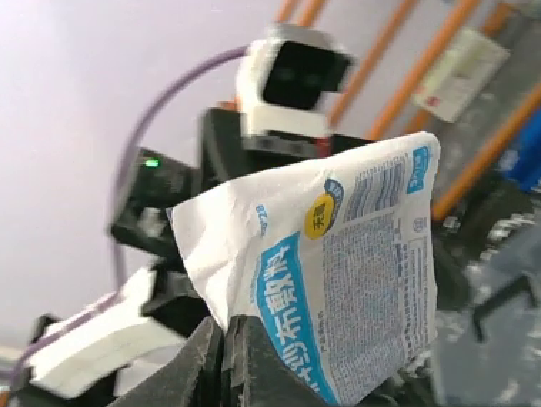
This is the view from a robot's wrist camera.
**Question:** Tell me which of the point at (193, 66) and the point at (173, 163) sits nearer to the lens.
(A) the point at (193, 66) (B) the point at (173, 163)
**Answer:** B

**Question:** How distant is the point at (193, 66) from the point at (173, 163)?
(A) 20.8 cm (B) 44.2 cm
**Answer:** B

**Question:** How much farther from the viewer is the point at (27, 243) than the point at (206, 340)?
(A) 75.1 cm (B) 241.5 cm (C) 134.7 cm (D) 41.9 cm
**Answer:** A

